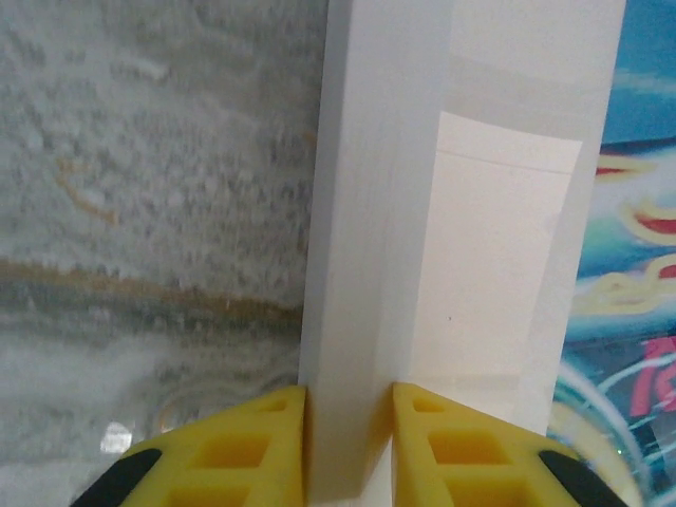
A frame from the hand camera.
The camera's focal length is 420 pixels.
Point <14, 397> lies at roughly 9.0 cm from the camera.
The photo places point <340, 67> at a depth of 8.2 cm.
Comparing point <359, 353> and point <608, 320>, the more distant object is point <608, 320>.
